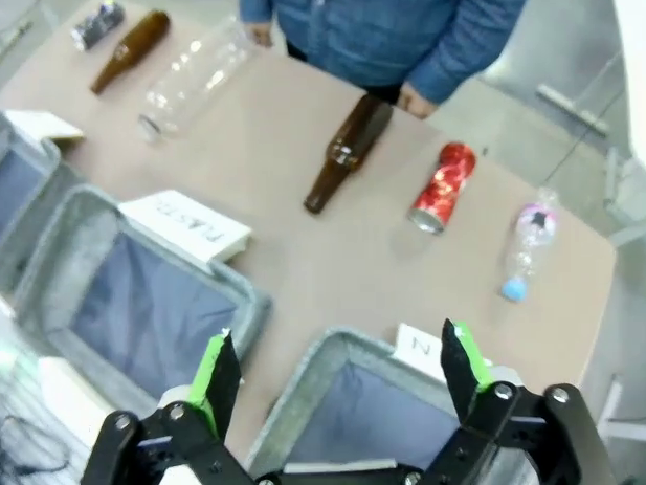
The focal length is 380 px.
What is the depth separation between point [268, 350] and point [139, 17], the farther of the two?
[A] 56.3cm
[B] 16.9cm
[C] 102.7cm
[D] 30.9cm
B
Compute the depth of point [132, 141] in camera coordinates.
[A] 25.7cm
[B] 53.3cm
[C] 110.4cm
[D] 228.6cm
B
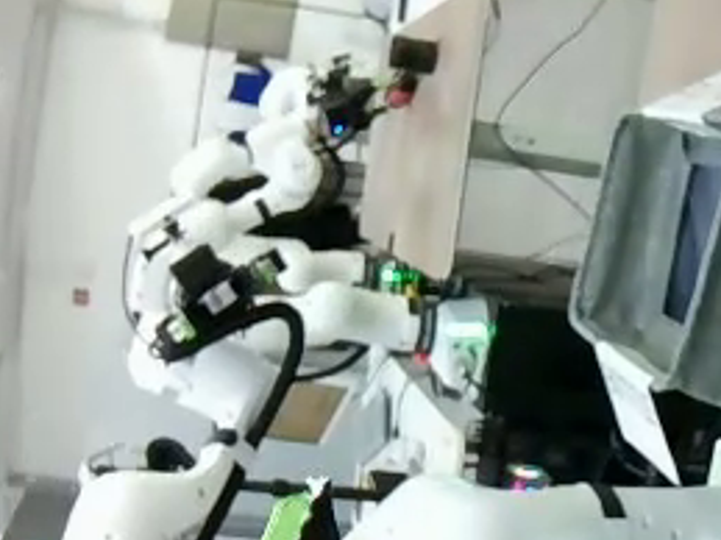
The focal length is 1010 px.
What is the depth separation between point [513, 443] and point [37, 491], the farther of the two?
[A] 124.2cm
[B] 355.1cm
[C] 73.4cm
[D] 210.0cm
B
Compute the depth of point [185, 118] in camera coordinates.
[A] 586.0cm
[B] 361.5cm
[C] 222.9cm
A
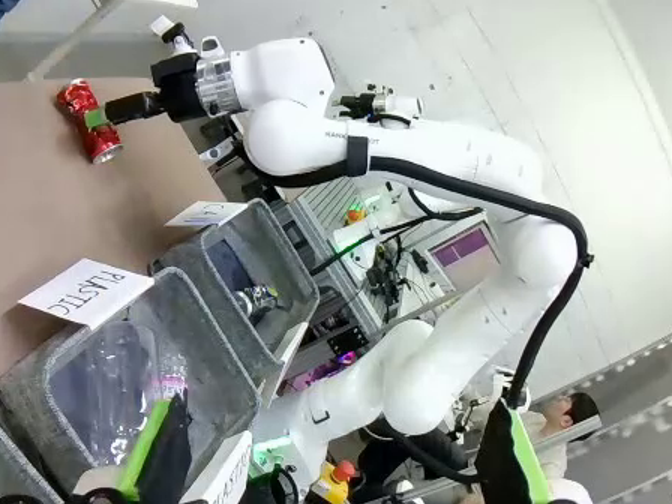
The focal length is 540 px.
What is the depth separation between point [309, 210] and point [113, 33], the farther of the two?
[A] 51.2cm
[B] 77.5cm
B
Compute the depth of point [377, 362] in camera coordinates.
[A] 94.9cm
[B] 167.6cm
A
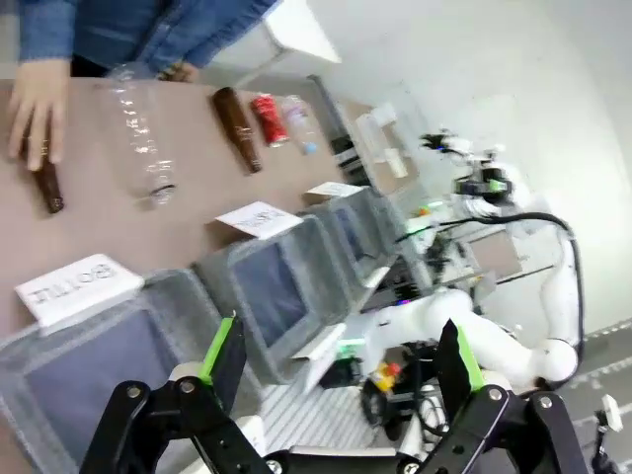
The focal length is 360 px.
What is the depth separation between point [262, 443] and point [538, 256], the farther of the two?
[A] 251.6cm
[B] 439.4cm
A
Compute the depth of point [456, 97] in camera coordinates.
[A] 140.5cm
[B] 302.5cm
B
